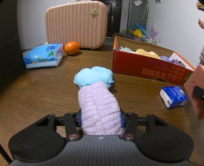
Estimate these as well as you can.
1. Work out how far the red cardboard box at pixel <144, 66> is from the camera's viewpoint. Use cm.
Somewhere near 24.2 cm.
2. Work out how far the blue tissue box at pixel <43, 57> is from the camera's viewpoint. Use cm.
Somewhere near 25.5 cm.
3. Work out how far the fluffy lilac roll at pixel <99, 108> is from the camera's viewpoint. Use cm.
Somewhere near 10.9 cm.
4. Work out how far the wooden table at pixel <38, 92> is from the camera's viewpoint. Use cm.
Somewhere near 19.6 cm.
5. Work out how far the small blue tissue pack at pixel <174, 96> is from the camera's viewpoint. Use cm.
Somewhere near 17.0 cm.
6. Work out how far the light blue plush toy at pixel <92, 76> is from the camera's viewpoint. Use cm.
Somewhere near 19.4 cm.
